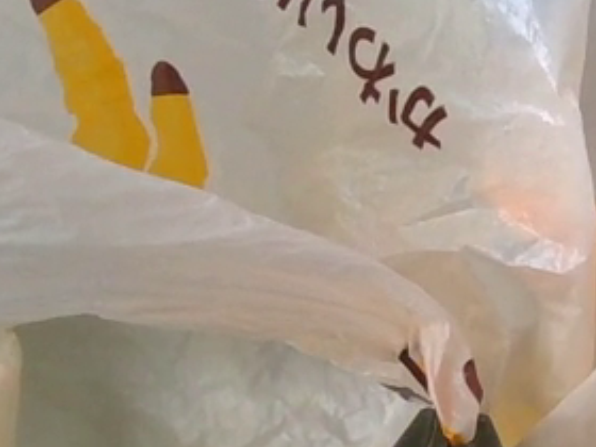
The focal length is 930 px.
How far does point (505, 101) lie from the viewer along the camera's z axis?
153mm

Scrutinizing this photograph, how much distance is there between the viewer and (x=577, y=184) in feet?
0.477

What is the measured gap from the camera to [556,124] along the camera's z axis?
0.489ft

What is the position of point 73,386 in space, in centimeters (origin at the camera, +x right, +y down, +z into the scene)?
(-5.2, 3.9, 23.3)

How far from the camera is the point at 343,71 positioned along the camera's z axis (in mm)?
162

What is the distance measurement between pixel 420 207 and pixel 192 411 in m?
0.094

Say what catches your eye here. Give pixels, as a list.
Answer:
- plastic bag [209,67]

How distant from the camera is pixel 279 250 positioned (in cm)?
14.1

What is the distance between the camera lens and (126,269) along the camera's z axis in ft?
0.488

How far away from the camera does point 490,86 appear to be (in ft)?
0.507

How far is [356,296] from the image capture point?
0.451 feet

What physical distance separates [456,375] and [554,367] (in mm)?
21

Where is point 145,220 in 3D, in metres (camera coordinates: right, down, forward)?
(-0.022, 0.000, 0.148)

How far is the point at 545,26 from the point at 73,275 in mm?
85
